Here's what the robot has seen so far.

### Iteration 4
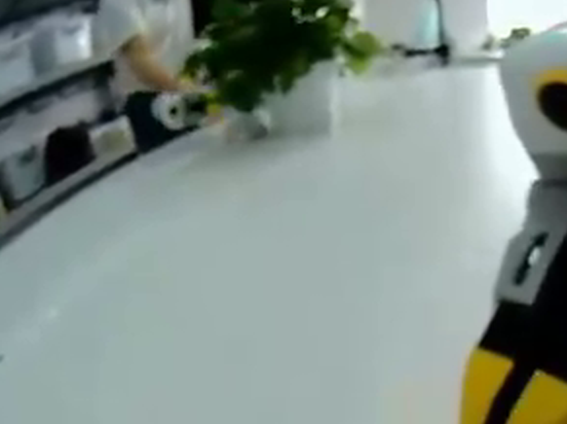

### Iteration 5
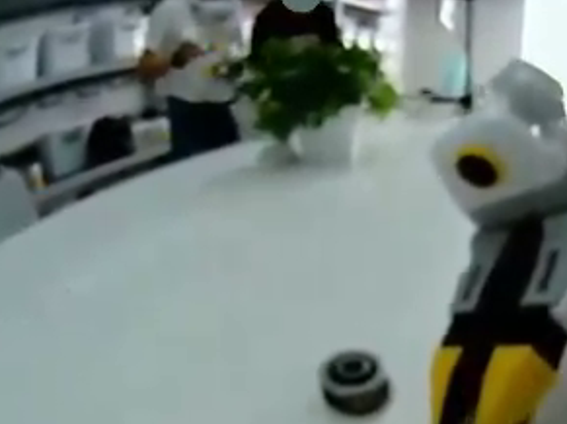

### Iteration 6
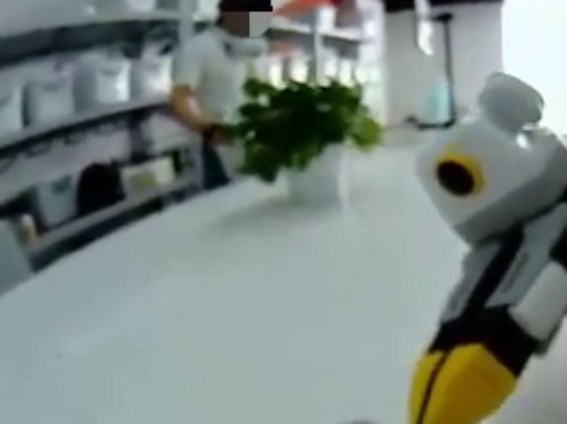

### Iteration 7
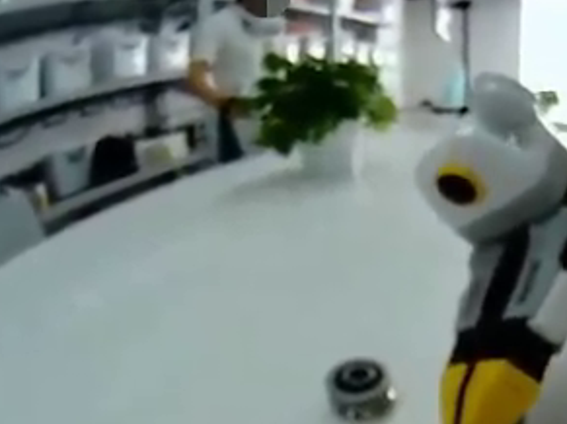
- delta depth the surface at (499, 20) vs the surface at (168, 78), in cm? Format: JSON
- {"answer_cm": 205.5}
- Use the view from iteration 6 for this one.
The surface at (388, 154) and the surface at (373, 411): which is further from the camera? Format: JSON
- {"answer": "surface at (388, 154)"}
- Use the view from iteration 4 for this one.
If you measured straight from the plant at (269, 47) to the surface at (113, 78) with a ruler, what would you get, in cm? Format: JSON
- {"answer_cm": 228.3}
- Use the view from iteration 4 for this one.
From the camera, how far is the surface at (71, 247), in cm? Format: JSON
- {"answer_cm": 56.1}
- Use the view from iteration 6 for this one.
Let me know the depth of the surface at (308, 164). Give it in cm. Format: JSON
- {"answer_cm": 88.6}
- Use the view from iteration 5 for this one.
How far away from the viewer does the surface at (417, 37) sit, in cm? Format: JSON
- {"answer_cm": 467.8}
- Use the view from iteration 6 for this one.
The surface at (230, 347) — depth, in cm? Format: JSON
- {"answer_cm": 39.1}
